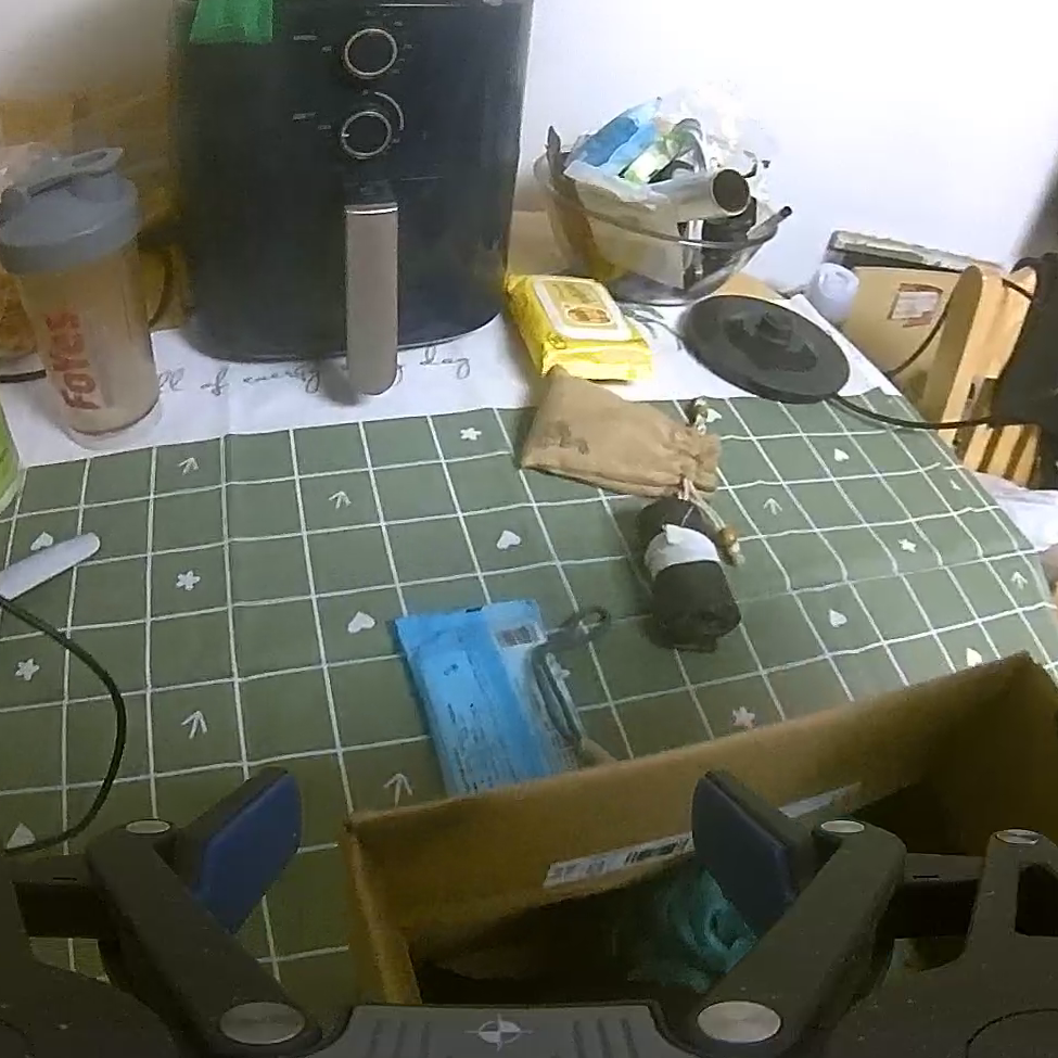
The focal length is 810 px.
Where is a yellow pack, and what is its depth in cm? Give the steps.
Pixel: (573, 323)
Edges: (516, 323), (641, 332)
Span in the image = √((641 - 516)² + (332 - 323)²) = 125 px
Real span ≈ 9.8 cm
Distance = focal length × real span / span in the image = 810 × 9.8 / 125 = 63.5 cm
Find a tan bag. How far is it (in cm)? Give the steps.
Pixel: (591, 435)
Edges: (536, 415), (717, 473)
Span in the image = √((717 - 536)² + (473 - 415)²) = 190 px
Real span ≈ 12.8 cm
Distance = focal length × real span / span in the image = 810 × 12.8 / 190 = 54.6 cm
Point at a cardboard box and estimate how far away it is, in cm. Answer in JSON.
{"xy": [441, 871], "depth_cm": 22.7}
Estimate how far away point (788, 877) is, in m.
0.097
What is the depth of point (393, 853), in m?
0.212
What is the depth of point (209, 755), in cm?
37.9
